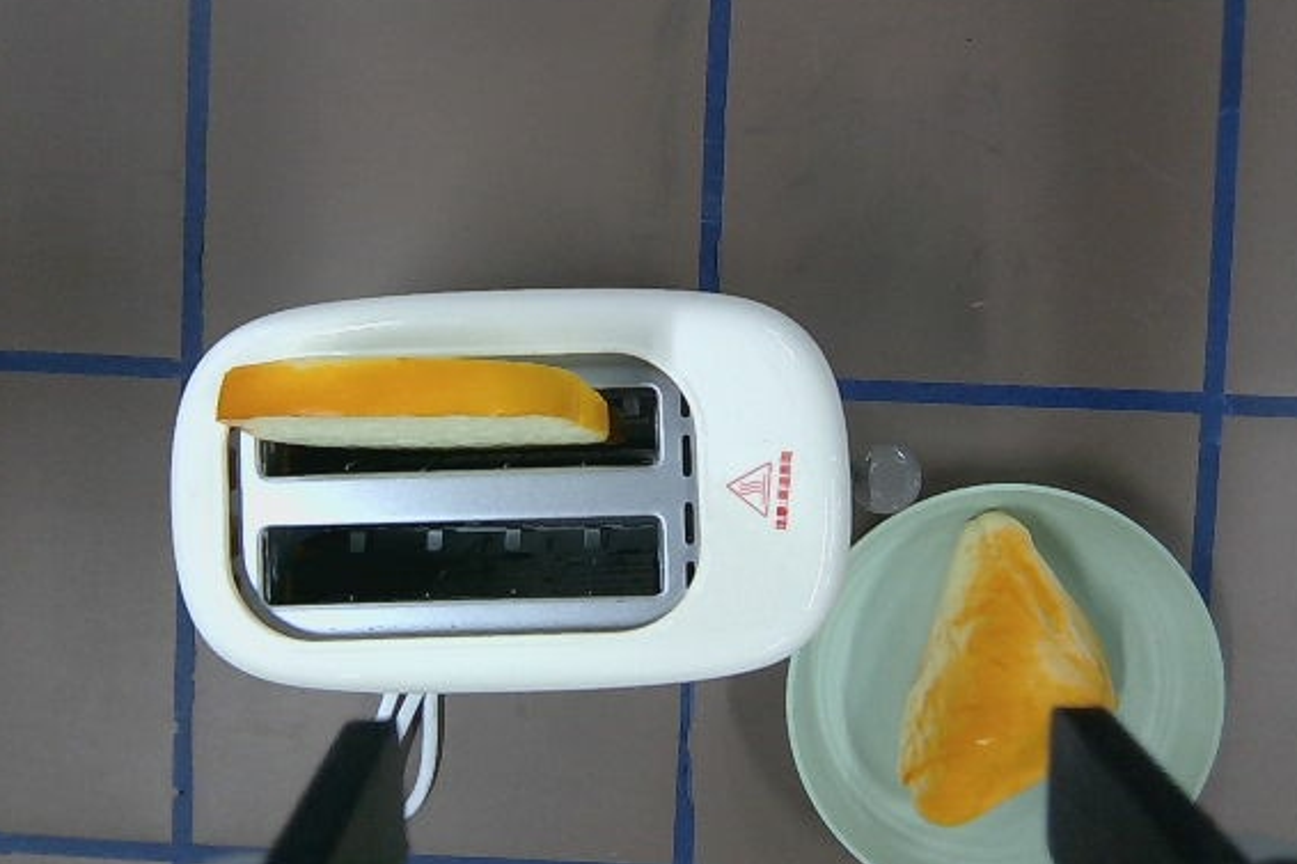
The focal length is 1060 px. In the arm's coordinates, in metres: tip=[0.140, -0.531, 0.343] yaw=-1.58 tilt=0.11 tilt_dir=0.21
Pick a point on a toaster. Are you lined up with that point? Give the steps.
Toaster: pixel (672, 551)
Going straight down, the gripper lands at: (693, 535)
Offset right in the picture ≈ -0.007 m
Offset up in the picture ≈ -0.005 m
Picture right, in the arm's axes = (cos(yaw), sin(yaw)) = (cos(-1.58), sin(-1.58)) = (-0.009, -1.000)
Picture up, in the arm's axes = (-sin(yaw), cos(yaw)) = (1.000, -0.009)
Move = offset right × picture right + offset up × picture up = -0.007 × (-0.009, -1.000) + (-0.005) × (1.000, -0.009) = (-0.005, 0.007) m
Target = tip + move = (0.140, -0.531) + (-0.005, 0.007) = (0.135, -0.524) m
Length of the move = √((-0.005)² + 0.007²) = 0.009 m
Lined up (within 0.02 m)? 0.009 < 0.02, so yes
